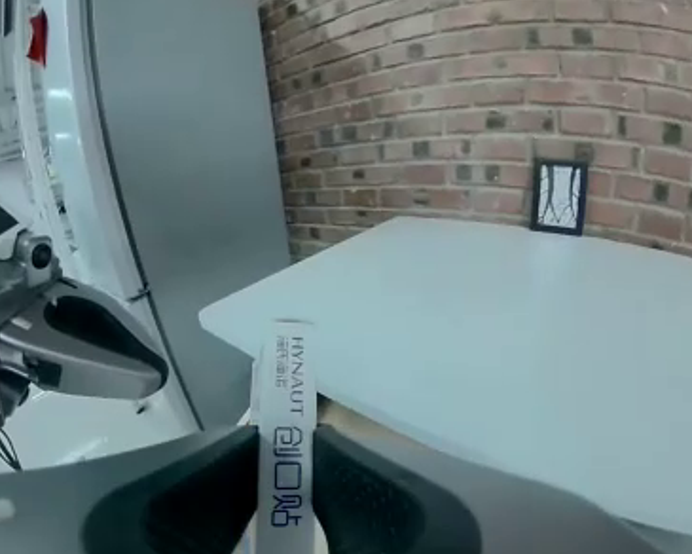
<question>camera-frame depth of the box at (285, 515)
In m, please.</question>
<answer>0.095m</answer>
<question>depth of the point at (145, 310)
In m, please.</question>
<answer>0.554m</answer>
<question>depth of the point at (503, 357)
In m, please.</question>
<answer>0.244m</answer>
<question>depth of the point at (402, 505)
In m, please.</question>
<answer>0.066m</answer>
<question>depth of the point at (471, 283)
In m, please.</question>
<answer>0.386m</answer>
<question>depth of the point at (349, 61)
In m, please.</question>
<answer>0.687m</answer>
